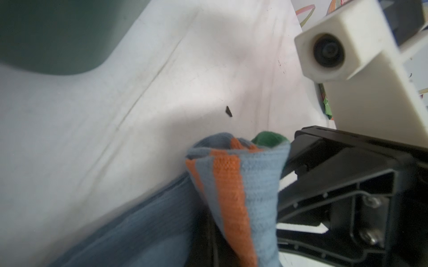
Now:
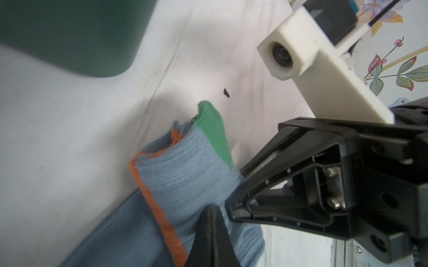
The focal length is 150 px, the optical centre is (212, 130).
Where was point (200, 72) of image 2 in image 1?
[200, 83]
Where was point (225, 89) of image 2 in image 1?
[227, 107]
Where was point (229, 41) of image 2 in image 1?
[237, 51]
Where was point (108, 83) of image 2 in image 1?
[64, 84]
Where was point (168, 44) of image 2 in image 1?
[163, 44]
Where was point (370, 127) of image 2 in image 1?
moved
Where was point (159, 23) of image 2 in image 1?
[155, 17]
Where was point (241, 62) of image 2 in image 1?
[248, 77]
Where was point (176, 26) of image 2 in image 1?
[177, 24]
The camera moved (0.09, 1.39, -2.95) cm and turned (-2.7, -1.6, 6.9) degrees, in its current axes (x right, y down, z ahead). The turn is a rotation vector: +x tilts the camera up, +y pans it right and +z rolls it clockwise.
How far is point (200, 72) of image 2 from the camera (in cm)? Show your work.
Match in image 1: (200, 83)
Lens distortion: small
Corrected for the turn = (200, 83) rotated by (2.7, 1.6, -6.9) degrees = (198, 77)
Shift in y = 77 - 72 = 5 px, too small to triangulate
Depth by eye ≈ 15.1 cm
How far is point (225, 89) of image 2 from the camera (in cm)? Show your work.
Match in image 1: (227, 107)
Lens distortion: small
Corrected for the turn = (227, 107) rotated by (2.7, 1.6, -6.9) degrees = (228, 98)
Shift in y = 98 - 89 = 9 px, too small to triangulate
Depth by eye ≈ 16.5 cm
